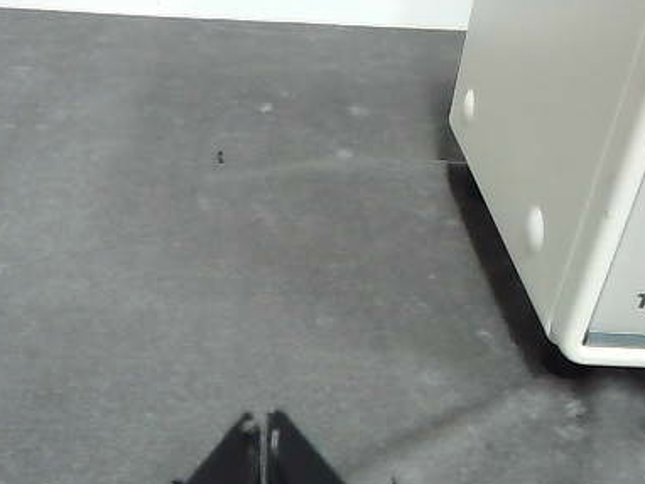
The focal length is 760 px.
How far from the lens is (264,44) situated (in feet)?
2.06

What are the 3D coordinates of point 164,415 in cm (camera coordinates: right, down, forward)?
(-5.7, 6.3, 27.5)

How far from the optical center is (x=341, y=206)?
416 millimetres

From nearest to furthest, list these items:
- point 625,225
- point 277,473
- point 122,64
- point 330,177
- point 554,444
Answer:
point 277,473 → point 625,225 → point 554,444 → point 330,177 → point 122,64

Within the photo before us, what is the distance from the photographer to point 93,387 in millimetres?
284

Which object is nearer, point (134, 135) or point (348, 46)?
point (134, 135)

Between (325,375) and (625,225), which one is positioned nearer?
(625,225)

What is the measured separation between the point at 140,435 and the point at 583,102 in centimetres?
19.1

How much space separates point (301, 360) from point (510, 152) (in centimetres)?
12.9

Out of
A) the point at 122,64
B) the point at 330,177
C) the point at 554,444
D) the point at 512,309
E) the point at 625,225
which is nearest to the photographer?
the point at 625,225

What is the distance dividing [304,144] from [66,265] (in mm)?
184

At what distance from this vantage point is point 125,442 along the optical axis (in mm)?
262

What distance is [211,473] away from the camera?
0.10 metres

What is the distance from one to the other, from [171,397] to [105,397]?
24 mm

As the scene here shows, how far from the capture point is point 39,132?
1.514ft

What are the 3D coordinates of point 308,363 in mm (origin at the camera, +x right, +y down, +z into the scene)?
(-6, 49, 307)

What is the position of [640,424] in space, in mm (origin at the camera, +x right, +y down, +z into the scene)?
(118, 68, 296)

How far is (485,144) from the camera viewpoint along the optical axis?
1.241ft

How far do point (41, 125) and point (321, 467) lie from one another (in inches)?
16.66

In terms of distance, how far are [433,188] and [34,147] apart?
23.4cm

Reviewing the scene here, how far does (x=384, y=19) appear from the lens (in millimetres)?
697

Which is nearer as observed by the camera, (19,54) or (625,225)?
(625,225)

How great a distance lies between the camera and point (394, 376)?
305 mm
